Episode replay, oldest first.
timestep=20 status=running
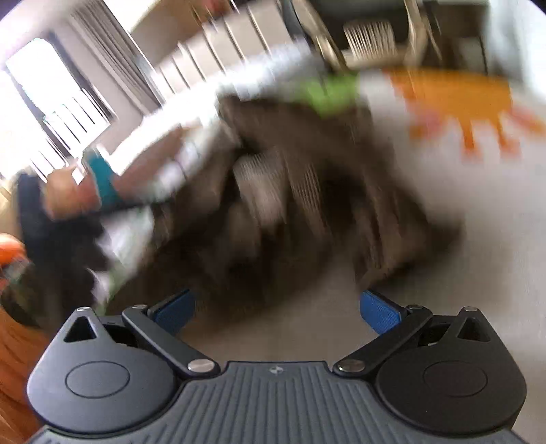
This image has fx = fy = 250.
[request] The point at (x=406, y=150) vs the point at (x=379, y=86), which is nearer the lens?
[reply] the point at (x=406, y=150)
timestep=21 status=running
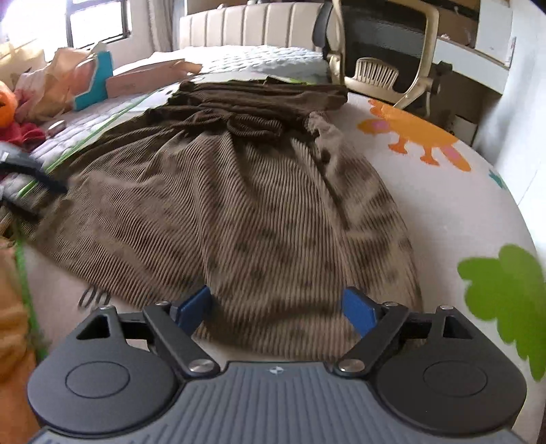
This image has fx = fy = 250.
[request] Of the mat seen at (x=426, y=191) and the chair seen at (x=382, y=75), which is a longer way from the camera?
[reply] the chair
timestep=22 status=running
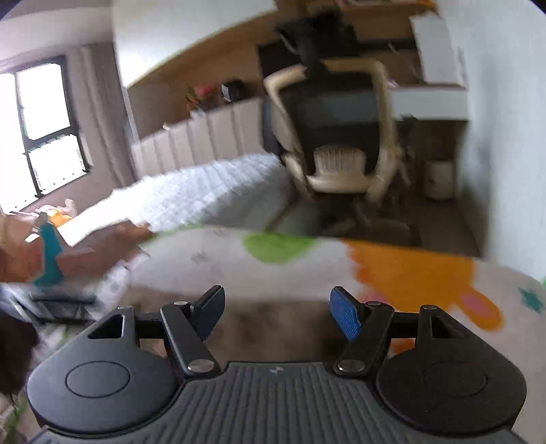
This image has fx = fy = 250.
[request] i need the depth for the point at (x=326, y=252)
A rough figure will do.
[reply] 343 millimetres
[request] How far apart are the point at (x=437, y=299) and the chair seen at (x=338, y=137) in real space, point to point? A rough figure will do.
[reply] 838 millimetres
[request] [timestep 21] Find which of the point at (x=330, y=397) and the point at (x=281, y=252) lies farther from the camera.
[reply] the point at (x=281, y=252)
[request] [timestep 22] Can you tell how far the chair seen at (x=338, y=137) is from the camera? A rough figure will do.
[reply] 931 millimetres
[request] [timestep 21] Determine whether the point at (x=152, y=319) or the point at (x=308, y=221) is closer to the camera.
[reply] the point at (x=152, y=319)
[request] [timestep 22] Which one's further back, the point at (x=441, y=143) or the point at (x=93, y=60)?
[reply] the point at (x=93, y=60)
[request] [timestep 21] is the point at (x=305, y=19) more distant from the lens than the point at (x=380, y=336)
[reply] yep
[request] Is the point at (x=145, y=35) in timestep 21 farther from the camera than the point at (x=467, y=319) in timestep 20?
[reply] yep
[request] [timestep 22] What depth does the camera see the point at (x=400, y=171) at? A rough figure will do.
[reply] 893 millimetres
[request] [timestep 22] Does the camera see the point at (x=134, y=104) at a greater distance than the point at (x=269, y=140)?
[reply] yep
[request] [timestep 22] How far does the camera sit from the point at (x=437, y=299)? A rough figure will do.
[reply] 228 millimetres
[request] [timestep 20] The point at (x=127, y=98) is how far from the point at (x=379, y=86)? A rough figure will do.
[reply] 2889 millimetres
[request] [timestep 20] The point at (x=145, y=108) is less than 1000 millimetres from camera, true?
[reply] nope
